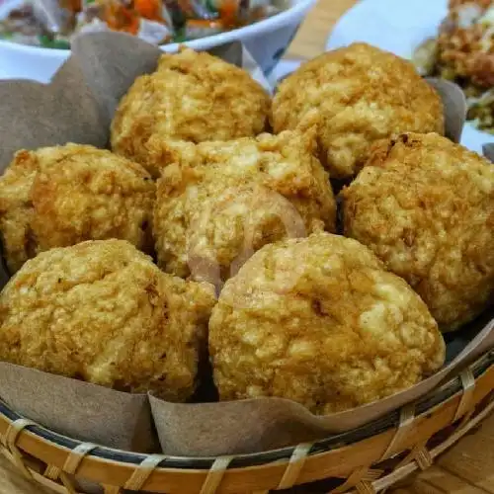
Q: Find the true width of the food in bowl @ 320,328. Answer in millimetres. Number only.
A: 62
Q: Where along the depth axis is the food in bowl @ 320,328, counting from the camera? Answer in millimetres. Number only.
A: 299
